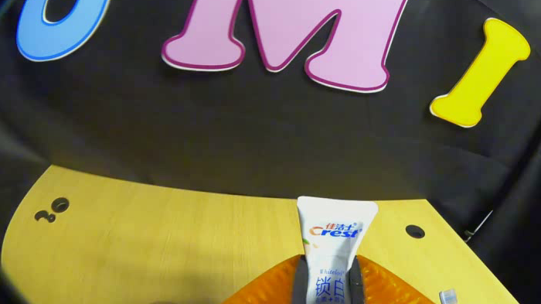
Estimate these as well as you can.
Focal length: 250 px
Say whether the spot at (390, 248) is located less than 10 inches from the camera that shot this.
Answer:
no
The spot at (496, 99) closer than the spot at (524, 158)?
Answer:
yes
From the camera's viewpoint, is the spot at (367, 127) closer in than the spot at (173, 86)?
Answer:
no
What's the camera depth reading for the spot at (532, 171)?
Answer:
approximately 18.2 inches
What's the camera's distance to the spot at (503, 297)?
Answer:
approximately 11.4 inches
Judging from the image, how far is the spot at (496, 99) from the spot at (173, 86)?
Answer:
approximately 27.5 inches
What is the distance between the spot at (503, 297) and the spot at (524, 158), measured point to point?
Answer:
approximately 21.5 inches
